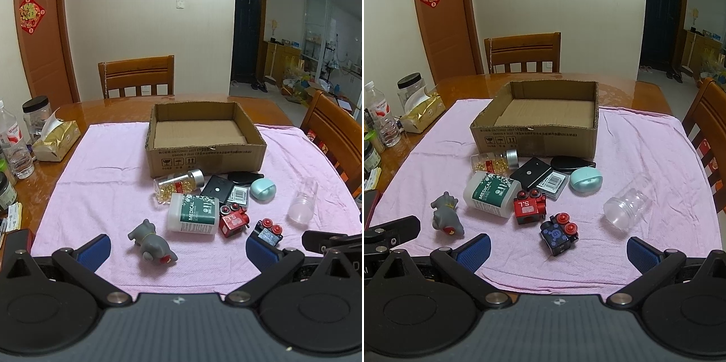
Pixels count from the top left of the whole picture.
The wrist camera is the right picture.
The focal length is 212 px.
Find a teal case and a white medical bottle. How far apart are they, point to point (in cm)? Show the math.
Teal case: at (584, 179), depth: about 35.9 cm
White medical bottle: at (491, 193), depth: about 31.9 cm
Offset across the image: about 15.2 cm
Depth offset = 35.9 - 31.9 = 4.0 cm
Total distance = sqrt(offset across the image^2 + depth offset^2) = sqrt(15.2^2 + 4.0^2) = 15.7 cm
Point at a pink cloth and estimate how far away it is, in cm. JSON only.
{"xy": [651, 152], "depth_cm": 42.3}
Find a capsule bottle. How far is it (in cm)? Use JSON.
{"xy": [494, 162], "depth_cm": 37.2}
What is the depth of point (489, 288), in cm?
6.1
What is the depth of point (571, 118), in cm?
49.1
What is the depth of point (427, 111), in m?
0.515
